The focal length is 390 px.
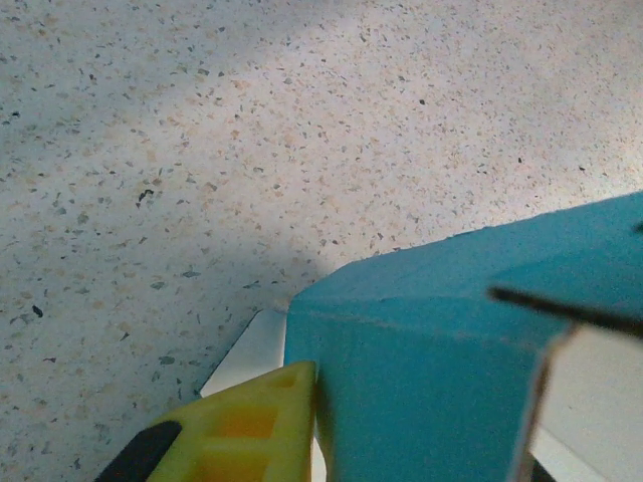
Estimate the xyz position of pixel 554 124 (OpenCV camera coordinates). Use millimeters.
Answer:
(163, -81, 271)

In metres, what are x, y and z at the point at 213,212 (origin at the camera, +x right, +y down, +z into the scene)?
(-0.043, -0.011, 0.157)

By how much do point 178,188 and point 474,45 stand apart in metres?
0.224

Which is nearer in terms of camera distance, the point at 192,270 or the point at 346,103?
the point at 192,270

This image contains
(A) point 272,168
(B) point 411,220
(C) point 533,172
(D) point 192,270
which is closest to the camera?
(D) point 192,270

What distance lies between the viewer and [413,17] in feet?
0.807

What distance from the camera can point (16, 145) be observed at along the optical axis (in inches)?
5.37

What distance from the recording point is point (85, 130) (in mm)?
147

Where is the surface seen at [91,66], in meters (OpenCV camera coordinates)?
(-0.092, -0.070, 0.156)

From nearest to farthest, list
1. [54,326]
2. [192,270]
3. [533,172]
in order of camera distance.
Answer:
[54,326], [192,270], [533,172]

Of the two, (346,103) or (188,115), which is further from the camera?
(346,103)

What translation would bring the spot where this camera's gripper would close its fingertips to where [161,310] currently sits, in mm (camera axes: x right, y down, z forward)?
(-58, -9, 45)

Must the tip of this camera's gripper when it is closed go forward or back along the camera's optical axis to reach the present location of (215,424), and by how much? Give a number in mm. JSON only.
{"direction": "back", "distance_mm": 27}

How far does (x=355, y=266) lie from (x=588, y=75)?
28.6cm

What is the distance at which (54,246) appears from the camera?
0.431 ft

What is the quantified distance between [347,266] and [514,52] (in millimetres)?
225

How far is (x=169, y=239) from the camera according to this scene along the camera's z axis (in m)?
0.147

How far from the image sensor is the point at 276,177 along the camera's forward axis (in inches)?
6.80

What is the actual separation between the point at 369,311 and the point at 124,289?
3.87 inches

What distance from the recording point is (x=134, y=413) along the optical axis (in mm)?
126

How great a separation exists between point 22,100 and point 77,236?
0.183 feet

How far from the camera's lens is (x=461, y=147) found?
22.6 centimetres

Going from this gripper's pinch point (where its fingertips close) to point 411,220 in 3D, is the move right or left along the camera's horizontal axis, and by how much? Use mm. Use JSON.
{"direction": "right", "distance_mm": 43}

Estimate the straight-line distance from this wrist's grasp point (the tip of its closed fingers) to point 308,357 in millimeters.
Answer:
15

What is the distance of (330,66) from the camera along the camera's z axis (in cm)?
20.5

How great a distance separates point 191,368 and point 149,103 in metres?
0.107
